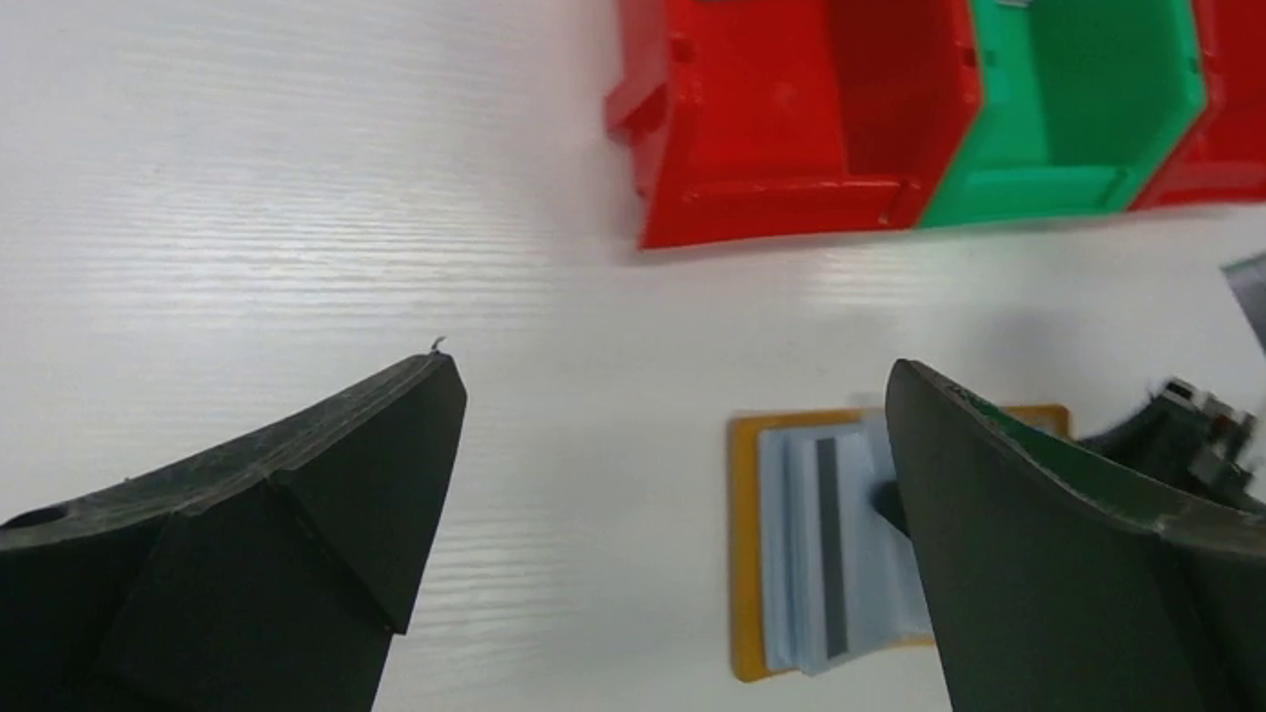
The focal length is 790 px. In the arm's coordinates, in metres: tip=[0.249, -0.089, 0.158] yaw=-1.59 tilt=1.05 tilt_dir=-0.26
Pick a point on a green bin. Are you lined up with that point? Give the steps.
Green bin: pixel (1084, 11)
Where the gripper would land if lowered vertically: (529, 371)
Error right in the image ≈ 0.250 m
Error up in the image ≈ 0.171 m
Image right, in the arm's axes = (cos(yaw), sin(yaw)) = (cos(-1.59), sin(-1.59)) = (-0.019, -1.000)
Image up, in the arm's axes = (-sin(yaw), cos(yaw)) = (1.000, -0.019)
Move = error right · image right + error up · image up = 0.250 · (-0.019, -1.000) + 0.171 · (1.000, -0.019) = (0.166, -0.253) m
New position = tip + move = (0.249, -0.089) + (0.166, -0.253) = (0.415, -0.342) m
Distance to move = √(0.166² + (-0.253)²) = 0.303 m
Lined up (within 0.02 m)? 0.303 ≥ 0.02, so no
